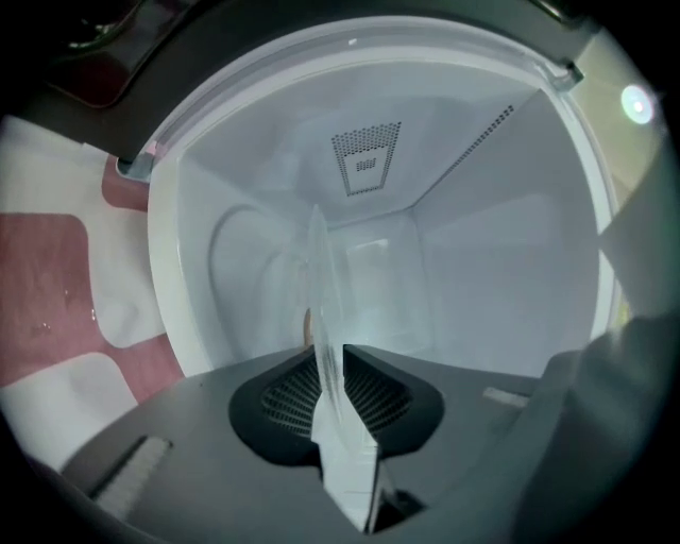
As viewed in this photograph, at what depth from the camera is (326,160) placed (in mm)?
128

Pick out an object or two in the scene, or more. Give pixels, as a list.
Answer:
- microwave (489, 266)
- turntable plate (318, 281)

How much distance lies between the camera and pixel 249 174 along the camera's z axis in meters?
0.082

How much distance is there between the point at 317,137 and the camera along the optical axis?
95 millimetres

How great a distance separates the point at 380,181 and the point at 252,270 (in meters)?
0.189

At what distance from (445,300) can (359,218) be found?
19.6 cm

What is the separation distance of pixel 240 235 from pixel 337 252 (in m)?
0.219

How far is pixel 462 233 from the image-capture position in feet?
0.480

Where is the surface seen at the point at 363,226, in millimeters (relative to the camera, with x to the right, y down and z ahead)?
(49, -79, 286)

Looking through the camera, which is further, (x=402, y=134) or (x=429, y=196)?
(x=429, y=196)

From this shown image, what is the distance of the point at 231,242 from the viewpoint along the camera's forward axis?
79 mm

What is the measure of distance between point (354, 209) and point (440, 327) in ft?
0.833

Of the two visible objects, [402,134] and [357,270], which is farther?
[357,270]

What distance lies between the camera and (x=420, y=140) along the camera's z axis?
0.338ft

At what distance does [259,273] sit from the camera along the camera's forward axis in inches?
4.13

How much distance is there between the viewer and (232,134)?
1.86 inches

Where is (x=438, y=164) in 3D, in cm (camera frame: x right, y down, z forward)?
(9.5, -10.0, 12.1)
